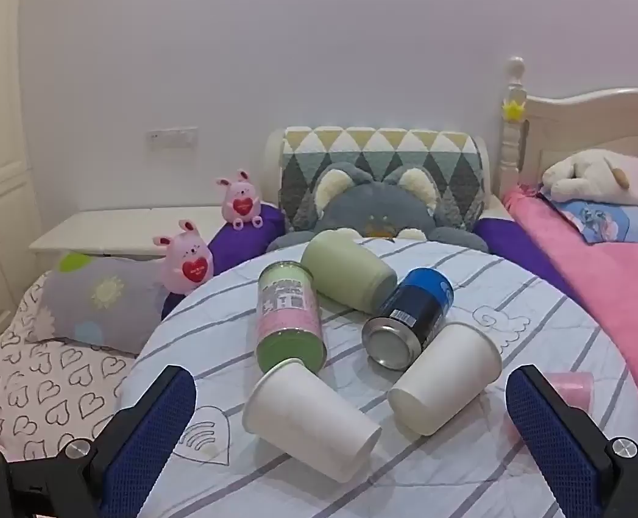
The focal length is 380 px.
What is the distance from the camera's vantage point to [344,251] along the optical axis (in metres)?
0.452

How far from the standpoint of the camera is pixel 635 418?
0.244m

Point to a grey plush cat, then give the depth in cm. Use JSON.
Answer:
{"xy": [375, 219], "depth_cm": 105.5}

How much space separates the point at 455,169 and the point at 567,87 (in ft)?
2.011

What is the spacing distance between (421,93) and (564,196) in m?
0.618

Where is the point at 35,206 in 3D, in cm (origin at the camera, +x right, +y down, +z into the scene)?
(-156.3, -28.5, 160.6)

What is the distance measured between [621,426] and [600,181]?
1090 millimetres

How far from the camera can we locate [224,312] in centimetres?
45.5

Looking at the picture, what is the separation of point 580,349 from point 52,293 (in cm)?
143.4

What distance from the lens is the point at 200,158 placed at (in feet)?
4.734

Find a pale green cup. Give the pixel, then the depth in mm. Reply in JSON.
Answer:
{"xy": [349, 271], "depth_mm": 438}

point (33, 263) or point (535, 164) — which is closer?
point (535, 164)

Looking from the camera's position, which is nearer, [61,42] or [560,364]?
[560,364]

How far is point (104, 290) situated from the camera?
105.1 centimetres

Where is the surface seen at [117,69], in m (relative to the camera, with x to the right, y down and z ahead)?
(-0.874, -0.803, 1.288)

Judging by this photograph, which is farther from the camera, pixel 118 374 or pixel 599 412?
pixel 118 374

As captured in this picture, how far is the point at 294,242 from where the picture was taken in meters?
1.047

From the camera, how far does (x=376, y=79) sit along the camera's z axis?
121.1 cm

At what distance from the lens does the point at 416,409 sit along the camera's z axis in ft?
0.894

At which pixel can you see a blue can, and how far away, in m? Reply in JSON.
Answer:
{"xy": [409, 317], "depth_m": 0.345}
